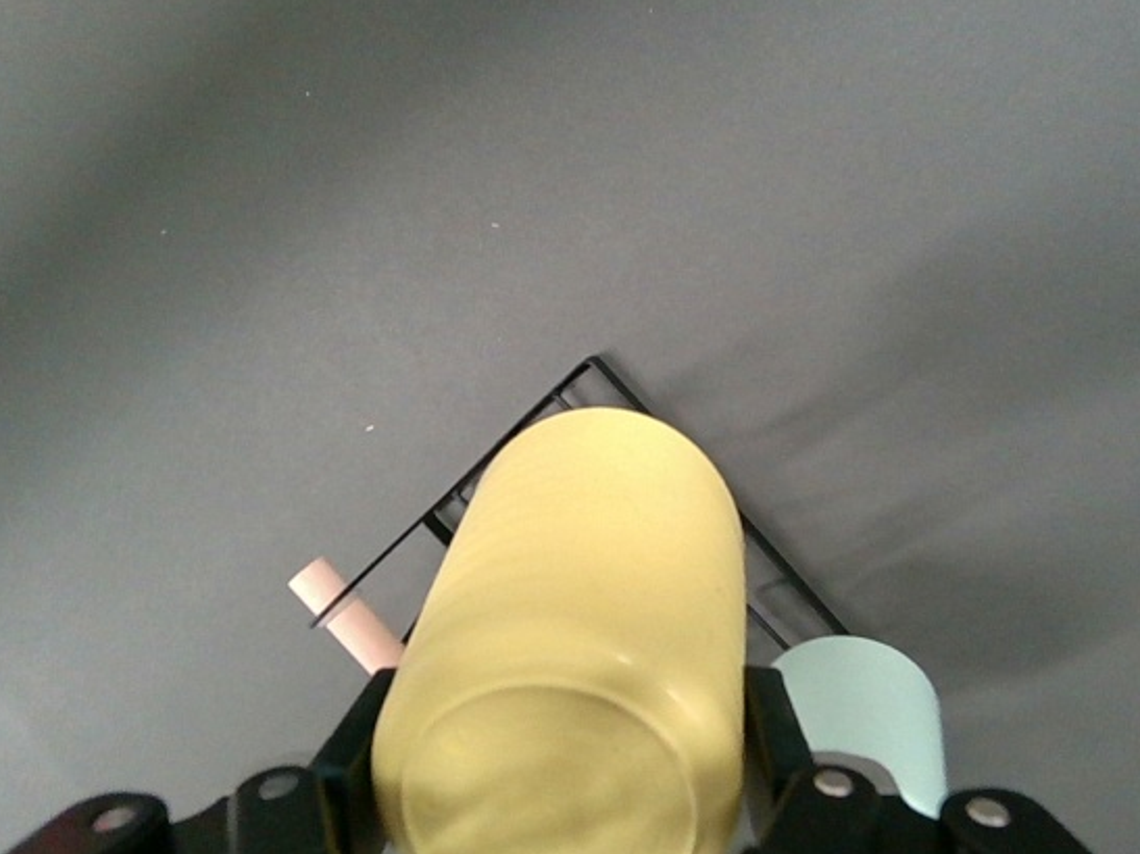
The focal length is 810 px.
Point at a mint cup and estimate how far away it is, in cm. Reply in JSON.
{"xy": [868, 707], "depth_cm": 30.2}
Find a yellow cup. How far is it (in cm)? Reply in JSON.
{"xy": [570, 657], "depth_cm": 12.2}
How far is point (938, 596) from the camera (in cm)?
39.4
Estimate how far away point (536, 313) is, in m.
0.392
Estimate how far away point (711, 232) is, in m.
0.366
